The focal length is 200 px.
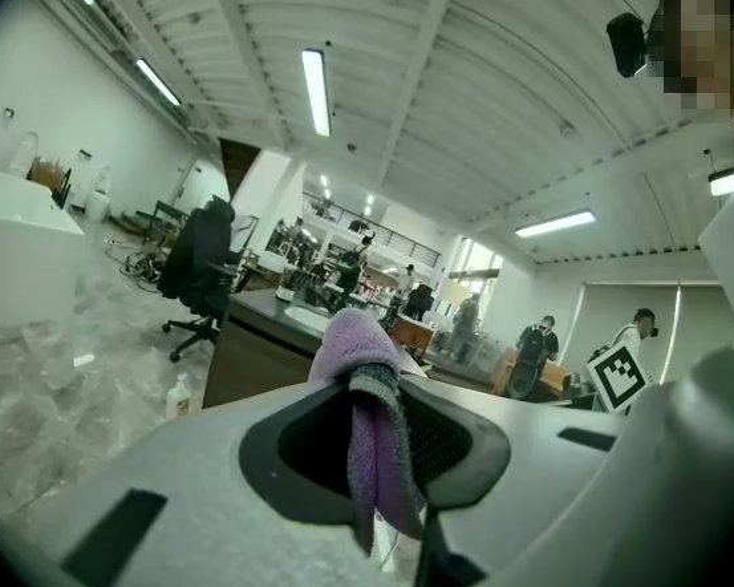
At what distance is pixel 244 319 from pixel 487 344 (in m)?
4.694

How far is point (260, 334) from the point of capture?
2.259ft

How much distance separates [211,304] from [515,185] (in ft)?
11.260

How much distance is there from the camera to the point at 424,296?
12.441 feet

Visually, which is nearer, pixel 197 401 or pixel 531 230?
pixel 197 401

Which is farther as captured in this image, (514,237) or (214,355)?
(514,237)

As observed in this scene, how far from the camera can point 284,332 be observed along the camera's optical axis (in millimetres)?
689

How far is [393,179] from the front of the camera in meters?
3.255

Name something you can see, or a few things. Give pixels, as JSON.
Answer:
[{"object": "cloth", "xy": [365, 367]}]

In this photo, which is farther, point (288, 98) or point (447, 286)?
point (447, 286)

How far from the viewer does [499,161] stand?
1815 mm

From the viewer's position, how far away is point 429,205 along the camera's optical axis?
3.428 m

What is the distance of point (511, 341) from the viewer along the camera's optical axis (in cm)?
384.3

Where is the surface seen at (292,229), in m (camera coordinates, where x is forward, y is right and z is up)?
(5.068, -2.012, 1.726)

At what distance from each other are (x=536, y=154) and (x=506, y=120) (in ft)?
1.719

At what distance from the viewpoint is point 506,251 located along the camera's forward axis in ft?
12.028

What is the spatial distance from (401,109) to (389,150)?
754 millimetres

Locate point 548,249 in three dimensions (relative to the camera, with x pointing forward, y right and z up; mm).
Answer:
(2961, 3410, 771)
